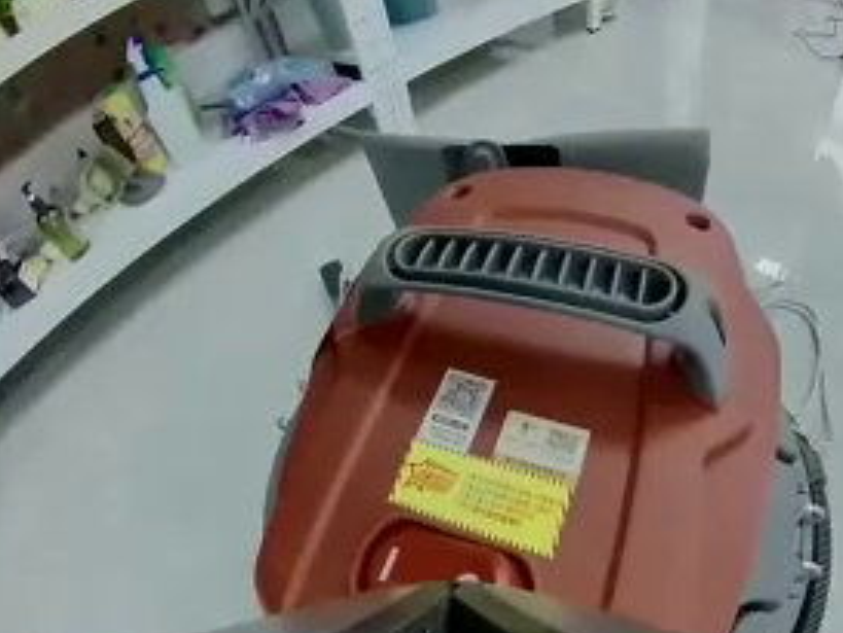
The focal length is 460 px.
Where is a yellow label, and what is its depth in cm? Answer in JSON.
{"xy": [514, 507], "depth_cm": 14.6}
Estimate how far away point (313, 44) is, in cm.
125.6
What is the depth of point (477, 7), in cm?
120.1
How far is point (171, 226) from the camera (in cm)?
83.2
